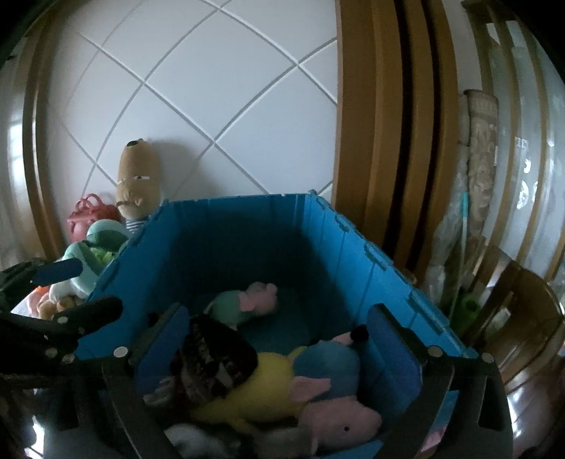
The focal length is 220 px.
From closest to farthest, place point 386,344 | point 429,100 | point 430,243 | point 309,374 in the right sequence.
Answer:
point 386,344
point 309,374
point 429,100
point 430,243

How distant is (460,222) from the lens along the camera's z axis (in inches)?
27.23

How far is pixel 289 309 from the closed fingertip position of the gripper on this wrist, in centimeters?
49.3

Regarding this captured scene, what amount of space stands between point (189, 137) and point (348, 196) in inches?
24.11

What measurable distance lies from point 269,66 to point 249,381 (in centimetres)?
88.5

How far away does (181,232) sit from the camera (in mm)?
553

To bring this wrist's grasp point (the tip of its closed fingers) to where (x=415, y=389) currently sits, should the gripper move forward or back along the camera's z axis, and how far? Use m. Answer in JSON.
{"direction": "back", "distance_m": 0.075}

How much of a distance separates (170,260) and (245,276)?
9.65 inches

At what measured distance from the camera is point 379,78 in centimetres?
49.8

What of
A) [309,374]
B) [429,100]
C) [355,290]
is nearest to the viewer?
[309,374]

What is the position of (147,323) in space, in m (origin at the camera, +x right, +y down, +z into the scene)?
(-0.223, 0.140, 0.304)

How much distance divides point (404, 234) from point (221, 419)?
817mm

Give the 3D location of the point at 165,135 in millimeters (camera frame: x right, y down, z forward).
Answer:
(-427, -403, 678)

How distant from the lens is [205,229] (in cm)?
56.9

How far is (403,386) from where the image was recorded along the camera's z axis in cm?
6.4

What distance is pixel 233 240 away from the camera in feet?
1.957

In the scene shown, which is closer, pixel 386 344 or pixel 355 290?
pixel 386 344

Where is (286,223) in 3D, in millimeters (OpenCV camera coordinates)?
(24, -48, 606)

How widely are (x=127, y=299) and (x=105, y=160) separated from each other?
0.818 meters

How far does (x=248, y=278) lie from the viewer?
25.74 inches

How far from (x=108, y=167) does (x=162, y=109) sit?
0.361 metres

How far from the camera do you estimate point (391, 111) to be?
1.753 ft

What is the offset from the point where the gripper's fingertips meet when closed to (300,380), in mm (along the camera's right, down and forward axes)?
(30, 159, 130)

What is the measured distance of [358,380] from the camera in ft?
0.868

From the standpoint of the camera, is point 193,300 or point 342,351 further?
point 193,300

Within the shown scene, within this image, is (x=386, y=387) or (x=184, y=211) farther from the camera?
(x=184, y=211)

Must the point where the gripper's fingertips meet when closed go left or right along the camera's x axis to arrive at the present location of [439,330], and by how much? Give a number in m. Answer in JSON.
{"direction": "right", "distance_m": 0.162}
